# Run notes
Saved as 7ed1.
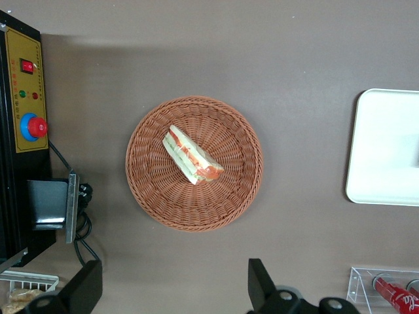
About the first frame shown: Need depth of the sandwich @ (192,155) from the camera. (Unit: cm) 48.6 cm
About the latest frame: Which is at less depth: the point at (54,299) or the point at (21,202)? the point at (54,299)
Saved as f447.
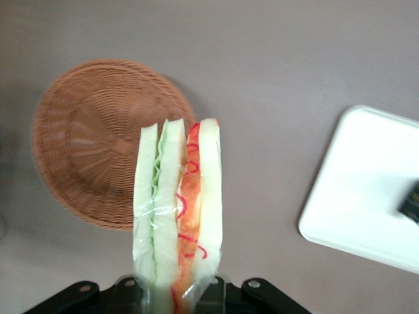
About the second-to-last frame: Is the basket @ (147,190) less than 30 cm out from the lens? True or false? false
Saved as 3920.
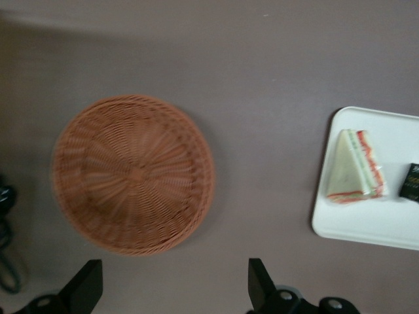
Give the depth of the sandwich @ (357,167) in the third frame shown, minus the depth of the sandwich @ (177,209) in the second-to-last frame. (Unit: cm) 33.6 cm
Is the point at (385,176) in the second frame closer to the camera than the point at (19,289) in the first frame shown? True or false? true
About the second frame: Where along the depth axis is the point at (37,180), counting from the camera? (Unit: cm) 51.1 cm
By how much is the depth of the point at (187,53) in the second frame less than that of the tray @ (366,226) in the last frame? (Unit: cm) 8.1 cm
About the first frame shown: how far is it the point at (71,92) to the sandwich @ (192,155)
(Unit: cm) 33.2 cm
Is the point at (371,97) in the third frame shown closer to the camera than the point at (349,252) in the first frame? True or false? true
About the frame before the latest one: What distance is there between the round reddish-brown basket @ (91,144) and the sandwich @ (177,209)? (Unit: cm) 42.0 cm
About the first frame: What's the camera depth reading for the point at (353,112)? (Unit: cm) 57.8 cm
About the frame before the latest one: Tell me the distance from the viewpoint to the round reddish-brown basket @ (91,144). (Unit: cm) 47.2 cm
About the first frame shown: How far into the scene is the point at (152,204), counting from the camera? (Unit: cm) 56.6 cm
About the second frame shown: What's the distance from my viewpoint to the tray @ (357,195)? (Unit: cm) 47.1 cm
